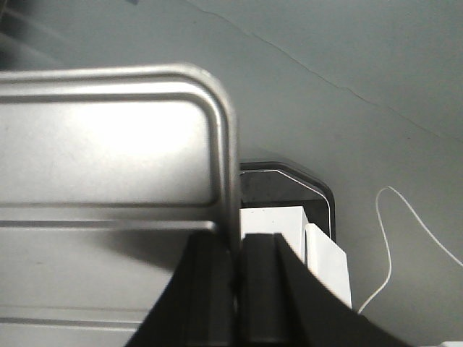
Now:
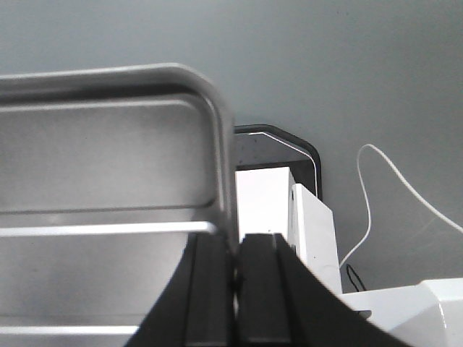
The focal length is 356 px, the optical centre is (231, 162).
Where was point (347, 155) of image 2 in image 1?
[366, 196]
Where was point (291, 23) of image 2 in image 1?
[314, 66]
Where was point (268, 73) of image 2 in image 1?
[289, 112]
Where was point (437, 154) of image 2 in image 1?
[458, 200]
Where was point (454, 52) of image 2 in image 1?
out of view
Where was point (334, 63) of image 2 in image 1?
[355, 106]
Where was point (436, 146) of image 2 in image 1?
[457, 192]
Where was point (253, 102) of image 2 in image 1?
[273, 139]
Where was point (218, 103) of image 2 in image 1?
moved
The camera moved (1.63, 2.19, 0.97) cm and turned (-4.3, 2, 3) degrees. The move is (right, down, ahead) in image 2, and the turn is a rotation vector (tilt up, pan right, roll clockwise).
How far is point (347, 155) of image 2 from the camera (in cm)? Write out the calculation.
In image 1: (366, 196)
Lens distortion: small
Corrected for the turn = (366, 196) rotated by (4.3, -2, -3) degrees = (352, 162)
Disparity in y = 162 - 155 = 7 px, too small to triangulate
Depth by eye ≈ 93.4 cm
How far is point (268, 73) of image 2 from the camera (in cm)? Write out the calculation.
In image 1: (289, 112)
Lens distortion: small
Corrected for the turn = (289, 112) rotated by (4.3, -2, -3) degrees = (274, 82)
Disparity in y = 82 - 73 = 9 px, too small to triangulate
Depth by eye ≈ 89.5 cm
